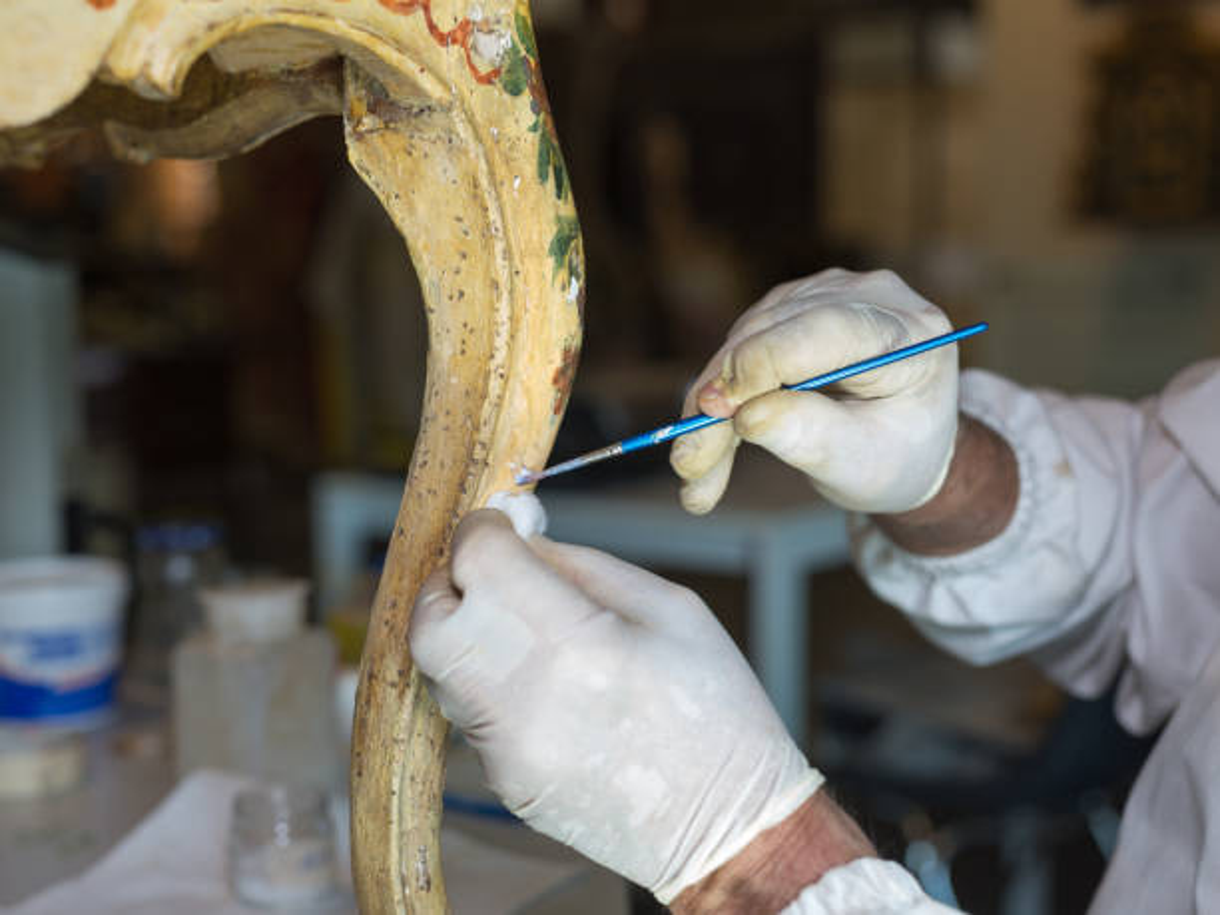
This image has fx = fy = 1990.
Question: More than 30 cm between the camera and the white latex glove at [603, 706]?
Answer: Yes

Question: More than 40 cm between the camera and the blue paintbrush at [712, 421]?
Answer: Yes

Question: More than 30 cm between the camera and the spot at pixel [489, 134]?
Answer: Yes

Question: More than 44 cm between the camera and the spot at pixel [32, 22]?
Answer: Yes

